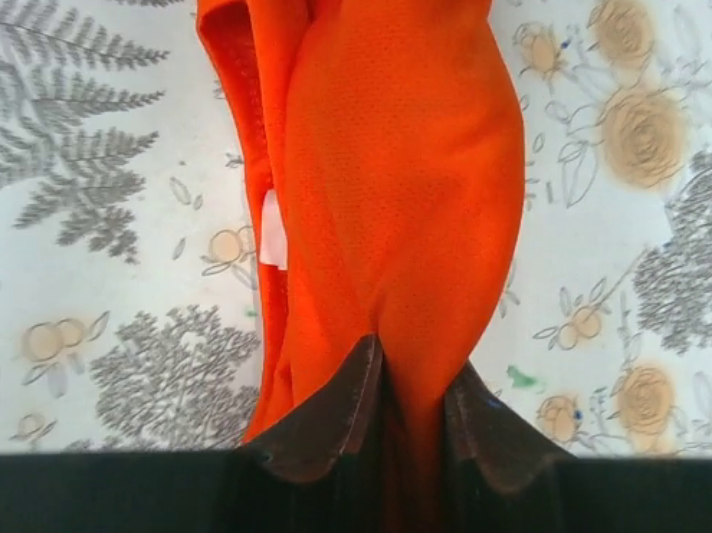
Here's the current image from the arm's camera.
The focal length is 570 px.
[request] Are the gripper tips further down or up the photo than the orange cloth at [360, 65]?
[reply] down
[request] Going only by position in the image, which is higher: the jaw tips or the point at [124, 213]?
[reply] the point at [124, 213]
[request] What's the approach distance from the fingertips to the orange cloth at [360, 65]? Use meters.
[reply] about 0.038 meters
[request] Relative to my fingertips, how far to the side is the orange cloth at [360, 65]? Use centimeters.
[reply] left 1.2 centimeters
